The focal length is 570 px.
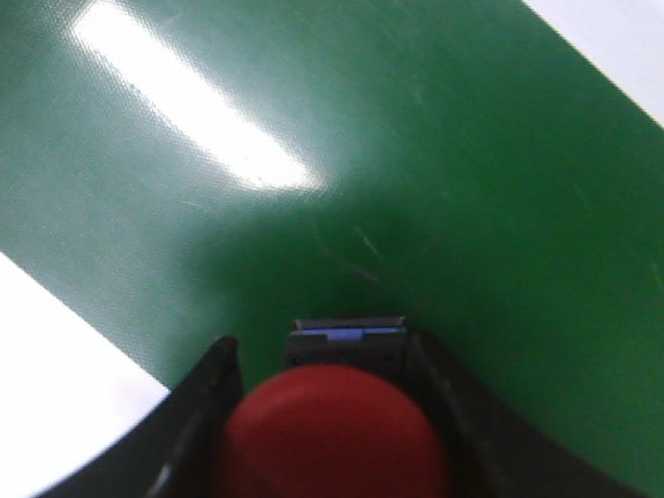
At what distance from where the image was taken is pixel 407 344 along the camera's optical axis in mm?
112

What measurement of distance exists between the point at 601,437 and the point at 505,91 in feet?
0.338

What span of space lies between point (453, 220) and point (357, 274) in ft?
0.102

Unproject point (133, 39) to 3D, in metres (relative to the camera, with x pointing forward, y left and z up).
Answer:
(0.153, 0.054, 0.057)

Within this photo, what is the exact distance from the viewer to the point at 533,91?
0.525ft

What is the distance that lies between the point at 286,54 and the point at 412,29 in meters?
0.036

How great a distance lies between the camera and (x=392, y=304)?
0.534 ft

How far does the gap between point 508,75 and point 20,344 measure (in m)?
0.205

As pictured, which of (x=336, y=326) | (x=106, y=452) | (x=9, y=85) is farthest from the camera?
(x=9, y=85)

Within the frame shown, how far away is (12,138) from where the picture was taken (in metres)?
0.154

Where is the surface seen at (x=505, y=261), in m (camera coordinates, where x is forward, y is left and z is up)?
(0.163, -0.049, -0.003)

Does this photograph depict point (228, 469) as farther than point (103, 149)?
No

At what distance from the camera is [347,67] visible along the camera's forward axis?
6.18 inches

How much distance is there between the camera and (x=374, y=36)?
0.157m

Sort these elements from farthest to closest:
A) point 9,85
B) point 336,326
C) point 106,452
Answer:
point 9,85 > point 336,326 > point 106,452

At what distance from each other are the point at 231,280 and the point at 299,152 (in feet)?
0.134

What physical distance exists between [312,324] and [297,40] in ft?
0.262

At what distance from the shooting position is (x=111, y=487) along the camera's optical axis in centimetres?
6.7

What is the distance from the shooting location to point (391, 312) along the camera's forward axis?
16.3 centimetres

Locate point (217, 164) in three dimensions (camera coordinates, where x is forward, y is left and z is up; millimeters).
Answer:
(157, 32, 24)

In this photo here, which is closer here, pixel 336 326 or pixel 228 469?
pixel 228 469

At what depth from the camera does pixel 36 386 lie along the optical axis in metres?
0.228

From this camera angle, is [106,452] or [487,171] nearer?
[106,452]
